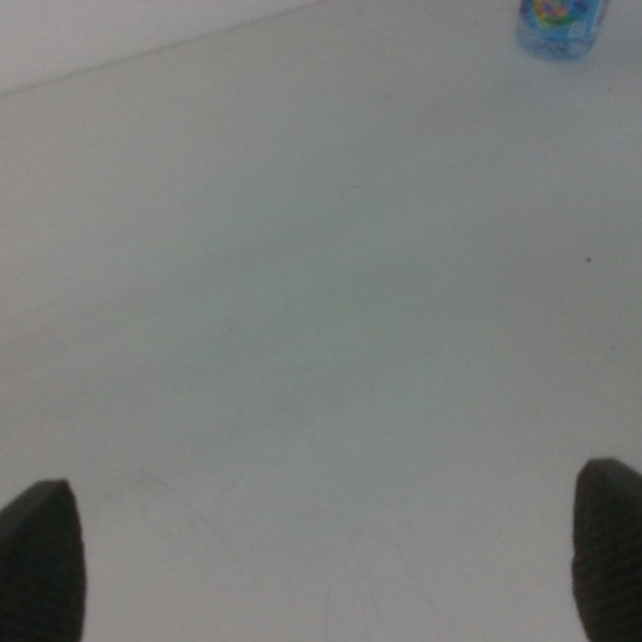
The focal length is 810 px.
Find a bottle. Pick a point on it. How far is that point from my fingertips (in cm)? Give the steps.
Where the fingertips would meet: at (338, 530), depth: about 11.9 cm
Bottle: at (557, 25), depth: about 61.9 cm
Forward = object depth - fingertip depth = 61.9 - 11.9 = 50.0 cm
Right of the fingertips: about 18.4 cm
Down from the fingertips: about -25.6 cm
Total distance = sqrt(forward^2 + right^2 + down^2) = sqrt(50.0^2 + 18.4^2 + (-25.6)^2) = 59.1 cm
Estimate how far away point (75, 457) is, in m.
0.412
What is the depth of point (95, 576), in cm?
37.0
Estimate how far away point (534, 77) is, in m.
0.627
